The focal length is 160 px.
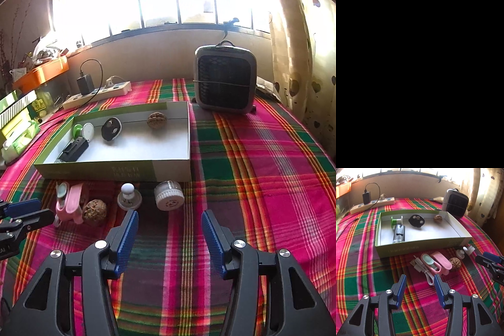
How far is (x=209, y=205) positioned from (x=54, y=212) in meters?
0.195

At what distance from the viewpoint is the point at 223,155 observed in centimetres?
20.4

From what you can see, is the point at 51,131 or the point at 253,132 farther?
the point at 51,131

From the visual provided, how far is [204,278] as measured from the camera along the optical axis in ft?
0.348

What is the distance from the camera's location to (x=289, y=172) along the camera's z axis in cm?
16.9

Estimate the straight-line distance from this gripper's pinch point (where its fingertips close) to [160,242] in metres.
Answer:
0.029

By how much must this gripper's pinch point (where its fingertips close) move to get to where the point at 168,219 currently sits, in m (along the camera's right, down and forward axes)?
(-0.001, 0.010, 0.022)

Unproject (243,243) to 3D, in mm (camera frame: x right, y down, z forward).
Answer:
(42, 41, 73)

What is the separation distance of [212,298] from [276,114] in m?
0.361

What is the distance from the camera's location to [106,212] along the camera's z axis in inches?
6.35

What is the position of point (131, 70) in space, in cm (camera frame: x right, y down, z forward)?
(-14.7, -39.5, 54.8)

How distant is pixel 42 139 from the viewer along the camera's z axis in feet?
1.070

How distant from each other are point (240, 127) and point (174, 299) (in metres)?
0.262

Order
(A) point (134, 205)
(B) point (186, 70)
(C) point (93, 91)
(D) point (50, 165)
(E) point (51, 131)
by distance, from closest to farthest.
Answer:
(A) point (134, 205), (D) point (50, 165), (E) point (51, 131), (C) point (93, 91), (B) point (186, 70)

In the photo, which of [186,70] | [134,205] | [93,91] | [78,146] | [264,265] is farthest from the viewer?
[186,70]

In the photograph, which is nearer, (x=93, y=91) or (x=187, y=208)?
(x=187, y=208)

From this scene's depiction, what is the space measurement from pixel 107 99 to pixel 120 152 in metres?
0.299

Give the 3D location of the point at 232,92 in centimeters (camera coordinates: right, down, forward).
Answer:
(11.4, -13.6, 24.3)

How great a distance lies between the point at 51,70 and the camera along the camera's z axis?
1.333 ft

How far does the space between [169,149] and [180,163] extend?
0.065 metres

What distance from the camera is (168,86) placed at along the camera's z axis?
443 mm

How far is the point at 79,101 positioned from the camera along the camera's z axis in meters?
0.442

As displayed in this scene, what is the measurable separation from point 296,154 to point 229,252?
22.3 cm

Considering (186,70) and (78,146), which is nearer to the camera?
(78,146)

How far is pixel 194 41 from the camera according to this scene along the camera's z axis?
1.449 feet

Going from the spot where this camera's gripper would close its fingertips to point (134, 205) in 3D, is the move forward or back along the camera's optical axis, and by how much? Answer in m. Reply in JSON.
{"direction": "forward", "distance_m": 0.025}

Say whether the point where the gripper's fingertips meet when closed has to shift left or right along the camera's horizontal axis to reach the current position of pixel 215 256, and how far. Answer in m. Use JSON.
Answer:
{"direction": "right", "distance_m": 0.025}
